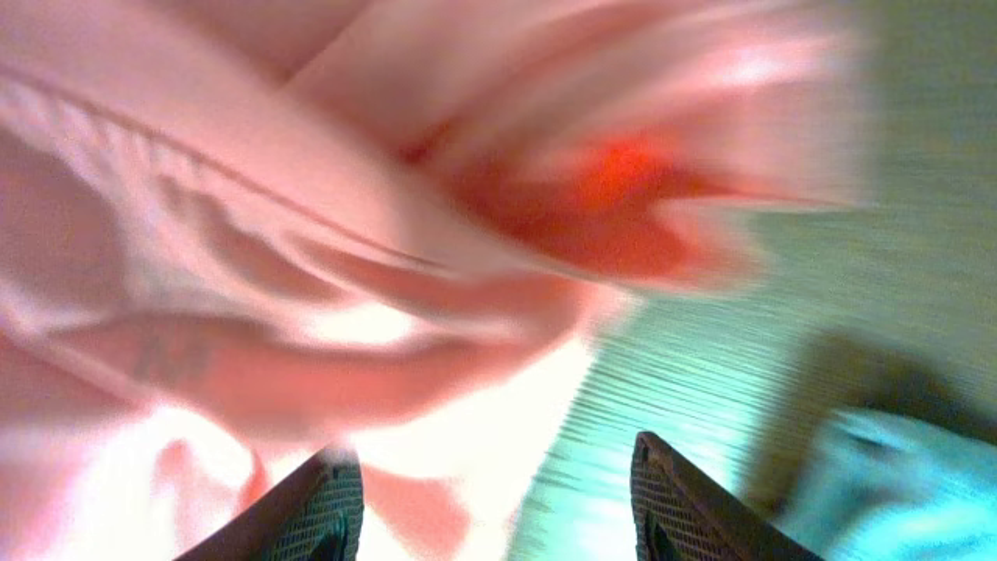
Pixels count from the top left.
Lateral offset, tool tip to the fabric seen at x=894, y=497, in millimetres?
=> 129 millimetres right
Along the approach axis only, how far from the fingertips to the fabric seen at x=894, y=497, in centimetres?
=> ~4.5 centimetres
